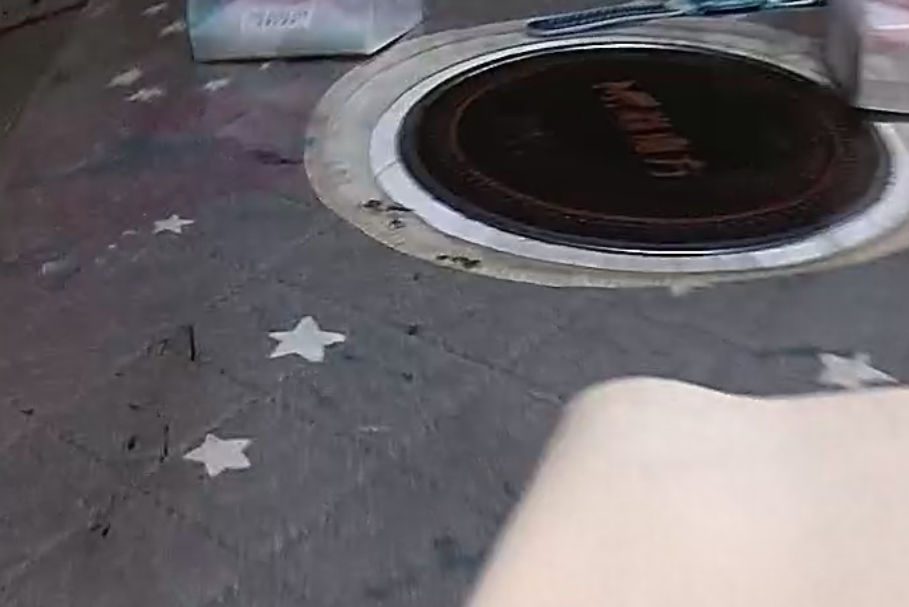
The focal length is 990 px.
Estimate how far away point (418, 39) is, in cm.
56.8
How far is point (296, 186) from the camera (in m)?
0.425
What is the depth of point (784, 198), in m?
0.411
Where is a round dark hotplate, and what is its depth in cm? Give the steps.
Pixel: (656, 149)
Edge pixels: (404, 136), (885, 161)
Size in the image = √((885 − 404)² + (161 − 136)²) = 482 px
Physical size ≈ 23.1 cm
Depth = focal length × physical size ÷ size in the image = 990 × 23.1 ÷ 482 = 47.4 cm
